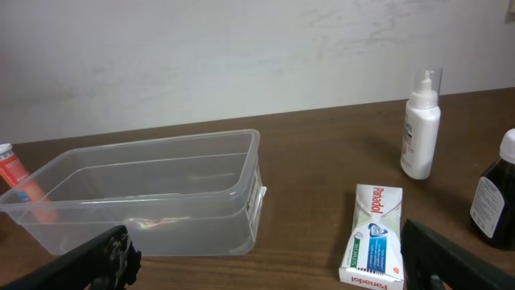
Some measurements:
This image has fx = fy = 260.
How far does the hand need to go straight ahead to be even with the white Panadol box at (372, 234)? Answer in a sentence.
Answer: In the gripper's forward direction, the gap from the tips to the white Panadol box at (372, 234) measures 11.8 cm.
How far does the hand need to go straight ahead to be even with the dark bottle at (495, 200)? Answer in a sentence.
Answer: In the gripper's forward direction, the gap from the tips to the dark bottle at (495, 200) measures 11.9 cm.
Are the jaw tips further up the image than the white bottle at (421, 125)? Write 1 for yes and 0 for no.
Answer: 0.
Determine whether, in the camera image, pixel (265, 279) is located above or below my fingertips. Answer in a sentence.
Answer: Pixel (265, 279) appears below the fingertips in the camera image.
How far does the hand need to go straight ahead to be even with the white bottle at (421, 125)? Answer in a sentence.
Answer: In the gripper's forward direction, the gap from the tips to the white bottle at (421, 125) measures 21.6 cm.
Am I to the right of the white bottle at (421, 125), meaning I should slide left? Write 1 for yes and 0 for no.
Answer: 0
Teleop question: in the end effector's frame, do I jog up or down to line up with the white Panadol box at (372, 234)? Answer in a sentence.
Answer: For pointing at the white Panadol box at (372, 234), the required vertical shift in the tool frame is down.
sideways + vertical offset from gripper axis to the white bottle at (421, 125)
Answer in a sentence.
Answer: The sideways and vertical offset from the gripper's axis to the white bottle at (421, 125) is 19.4 cm to the right and 3.5 cm down.
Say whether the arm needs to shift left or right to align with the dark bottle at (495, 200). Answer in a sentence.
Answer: From the hand's current position, the dark bottle at (495, 200) is to the right.
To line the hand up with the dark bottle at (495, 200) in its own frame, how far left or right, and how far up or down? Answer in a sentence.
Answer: To line the gripper up with the dark bottle at (495, 200) in its own frame, it should move 21.4 cm to the right and 7.1 cm down.
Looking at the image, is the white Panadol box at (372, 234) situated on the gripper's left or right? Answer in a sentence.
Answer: The white Panadol box at (372, 234) is positioned to the gripper's right.
